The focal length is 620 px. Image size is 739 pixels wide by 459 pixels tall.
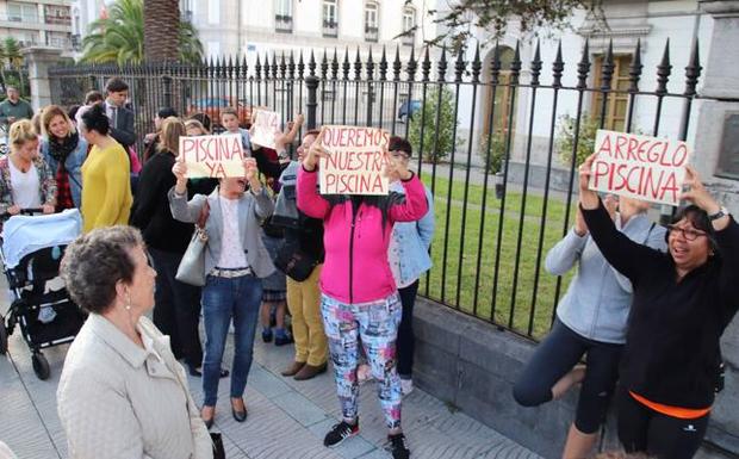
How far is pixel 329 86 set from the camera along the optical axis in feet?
21.4

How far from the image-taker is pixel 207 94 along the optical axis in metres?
7.51

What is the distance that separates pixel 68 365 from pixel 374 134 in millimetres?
2075

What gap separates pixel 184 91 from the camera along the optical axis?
26.3 ft

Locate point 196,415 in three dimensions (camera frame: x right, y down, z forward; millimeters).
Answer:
(-702, 752, 2498)

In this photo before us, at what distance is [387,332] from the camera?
374 centimetres

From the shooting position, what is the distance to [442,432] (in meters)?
4.17

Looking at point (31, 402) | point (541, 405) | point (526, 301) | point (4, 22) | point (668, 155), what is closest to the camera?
point (668, 155)

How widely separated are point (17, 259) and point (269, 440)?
2.45 metres

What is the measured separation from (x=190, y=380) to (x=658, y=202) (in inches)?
145

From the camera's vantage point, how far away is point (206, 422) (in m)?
4.19

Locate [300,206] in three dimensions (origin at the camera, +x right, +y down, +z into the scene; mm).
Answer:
(-422, -139, 3801)

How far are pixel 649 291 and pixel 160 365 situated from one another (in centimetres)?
216

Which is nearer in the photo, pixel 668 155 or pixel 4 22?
pixel 668 155

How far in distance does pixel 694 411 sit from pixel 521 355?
4.06ft

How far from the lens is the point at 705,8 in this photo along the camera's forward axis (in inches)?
120

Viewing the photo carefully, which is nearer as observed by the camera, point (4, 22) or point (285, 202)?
point (285, 202)

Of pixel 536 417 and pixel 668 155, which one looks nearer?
pixel 668 155

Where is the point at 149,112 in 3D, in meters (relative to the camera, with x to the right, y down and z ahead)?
(-3.28, -1.74, 9.20)

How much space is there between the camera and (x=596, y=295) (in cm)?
317

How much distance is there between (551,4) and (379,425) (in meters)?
4.37

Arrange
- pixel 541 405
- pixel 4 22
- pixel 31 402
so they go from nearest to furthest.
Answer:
pixel 541 405 < pixel 31 402 < pixel 4 22

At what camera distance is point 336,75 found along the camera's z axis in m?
5.20
